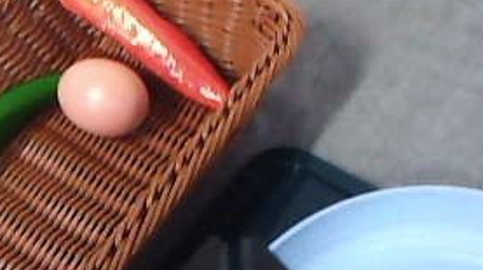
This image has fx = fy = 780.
Could the gripper sweep through the whole right half of the photo and hit the small pinkish egg at 102,94? Answer in JSON. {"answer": "no"}
To drop the small pinkish egg at 102,94 out of the shot soonest, which way should the camera pan, left or right? Answer in JSON. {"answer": "right"}
